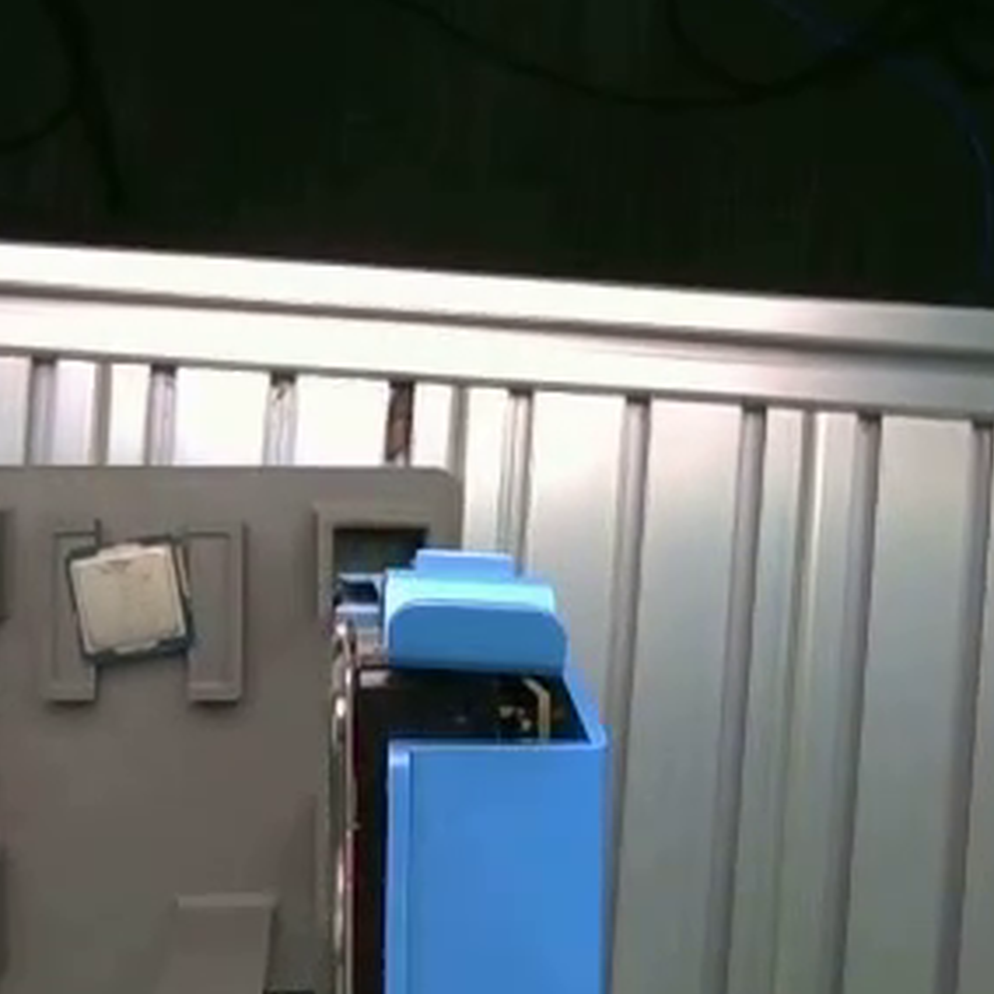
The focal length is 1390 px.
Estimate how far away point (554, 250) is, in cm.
131.0
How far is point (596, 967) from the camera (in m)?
0.125
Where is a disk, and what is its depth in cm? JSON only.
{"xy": [488, 796], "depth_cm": 12.5}
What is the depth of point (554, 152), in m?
1.307
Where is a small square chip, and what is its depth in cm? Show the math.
Position in the image: (124, 593)
Edges: (121, 544), (137, 655)
Apparent span = √((137 − 121)² + (655 − 544)²) = 112 px
Actual span ≈ 3.5 cm
Distance = focal length × actual span ÷ apparent span = 1390 × 3.5 ÷ 112 = 43.4 cm
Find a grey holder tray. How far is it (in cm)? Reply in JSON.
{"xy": [43, 869], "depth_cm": 44.9}
